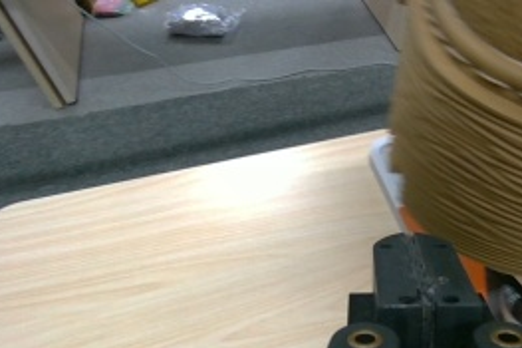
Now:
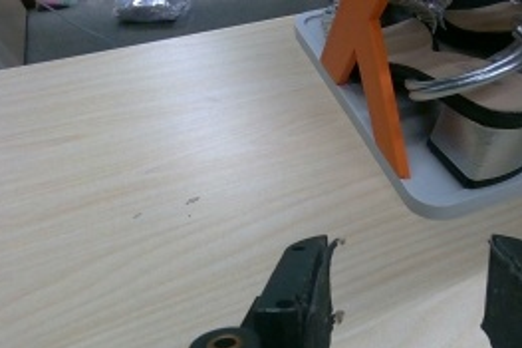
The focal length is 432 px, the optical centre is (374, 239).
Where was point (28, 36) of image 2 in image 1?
[83, 44]
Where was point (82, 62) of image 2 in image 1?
[160, 185]
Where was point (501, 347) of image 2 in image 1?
on the gripper
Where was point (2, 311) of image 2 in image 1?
out of view
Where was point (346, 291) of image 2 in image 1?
out of view
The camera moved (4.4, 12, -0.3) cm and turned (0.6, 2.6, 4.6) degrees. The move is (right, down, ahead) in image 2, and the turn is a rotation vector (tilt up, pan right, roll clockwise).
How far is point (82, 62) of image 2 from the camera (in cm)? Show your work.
In image 1: (160, 185)
Lens distortion: small
With the camera's turn undone = (160, 185) rotated by (-0.6, -2.6, -4.6) degrees = (132, 207)
Parallax in y = 207 − 62 = 145 px
Pixels from centre = 207 − 239 = -32 px
Depth = (focal length × move down − pixels from centre × move ahead) ÷ parallax = (432 × 12 − (-32) × (-0.3)) ÷ 145 = (5184 − 9.6) ÷ 145 = 5174.4 ÷ 145 = 35.7 cm
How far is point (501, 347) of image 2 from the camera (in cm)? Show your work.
In image 1: it moves with the camera, so can't triangulate
Depth ≈ 9.5 cm
